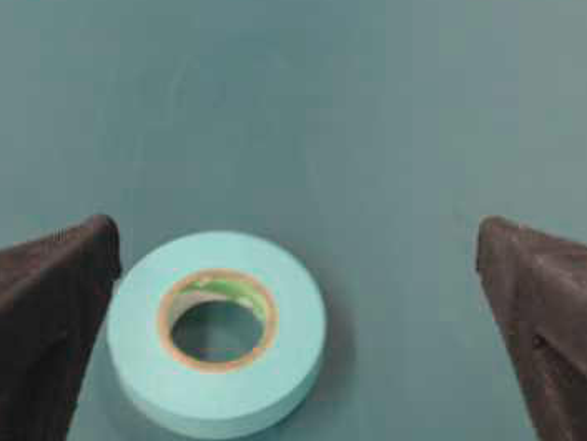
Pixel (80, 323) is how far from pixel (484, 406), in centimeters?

15.1 cm.

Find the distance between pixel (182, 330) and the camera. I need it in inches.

10.9 in.

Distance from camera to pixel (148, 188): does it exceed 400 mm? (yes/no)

No.

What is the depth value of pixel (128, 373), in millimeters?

256 mm.

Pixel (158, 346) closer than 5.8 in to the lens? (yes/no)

No.

